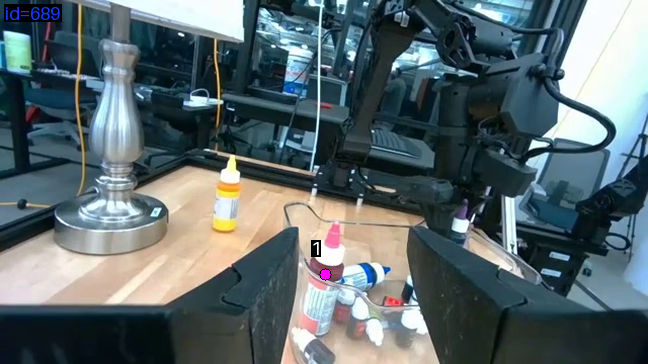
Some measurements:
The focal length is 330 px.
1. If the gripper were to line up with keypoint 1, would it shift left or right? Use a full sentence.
Relative to the gripper, keypoint 1 is on the left.
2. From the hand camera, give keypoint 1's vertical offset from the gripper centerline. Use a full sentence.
Looking through the wrist camera, the vertical separation between the gripper's forward line and keypoint 1 is 126mm down.
